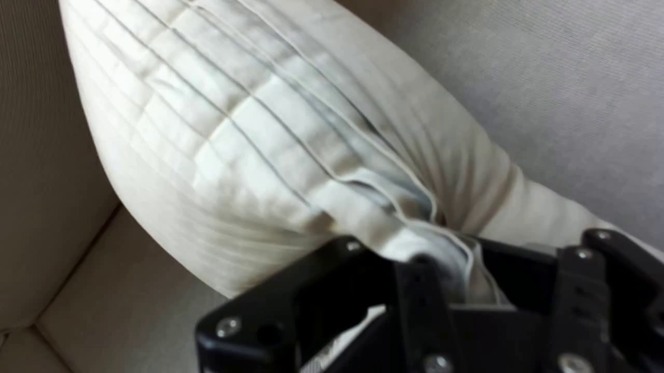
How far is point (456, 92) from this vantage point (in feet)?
1.11

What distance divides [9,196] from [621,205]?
0.51m

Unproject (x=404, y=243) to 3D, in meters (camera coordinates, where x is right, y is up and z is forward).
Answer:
(0.022, -0.018, 0.120)

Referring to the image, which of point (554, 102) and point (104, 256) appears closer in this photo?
point (554, 102)

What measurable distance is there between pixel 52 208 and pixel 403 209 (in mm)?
376

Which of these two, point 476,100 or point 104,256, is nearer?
point 476,100

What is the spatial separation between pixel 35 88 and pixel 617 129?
454 millimetres

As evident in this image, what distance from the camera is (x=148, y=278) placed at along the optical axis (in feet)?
1.32

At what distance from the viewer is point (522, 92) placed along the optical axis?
325 mm

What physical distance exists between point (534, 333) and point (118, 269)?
1.446 ft

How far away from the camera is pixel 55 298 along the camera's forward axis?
1.436 ft

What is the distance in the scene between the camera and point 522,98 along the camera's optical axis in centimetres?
32.5

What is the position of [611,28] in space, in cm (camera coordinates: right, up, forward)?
(22.9, 13.1, 31.6)

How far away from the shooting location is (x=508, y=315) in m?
0.09

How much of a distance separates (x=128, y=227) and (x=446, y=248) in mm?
401

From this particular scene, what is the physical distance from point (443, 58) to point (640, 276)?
27.8 cm

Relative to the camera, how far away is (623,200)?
0.986ft

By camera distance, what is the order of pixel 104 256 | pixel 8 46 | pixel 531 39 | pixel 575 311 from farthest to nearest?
pixel 104 256 > pixel 531 39 > pixel 8 46 > pixel 575 311

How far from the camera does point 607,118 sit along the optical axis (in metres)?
0.31

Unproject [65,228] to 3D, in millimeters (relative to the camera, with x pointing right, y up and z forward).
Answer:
(-277, -42, 391)

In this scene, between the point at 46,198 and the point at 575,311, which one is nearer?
the point at 575,311

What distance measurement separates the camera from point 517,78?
1.074ft

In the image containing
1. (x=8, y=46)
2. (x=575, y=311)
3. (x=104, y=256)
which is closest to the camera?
(x=575, y=311)
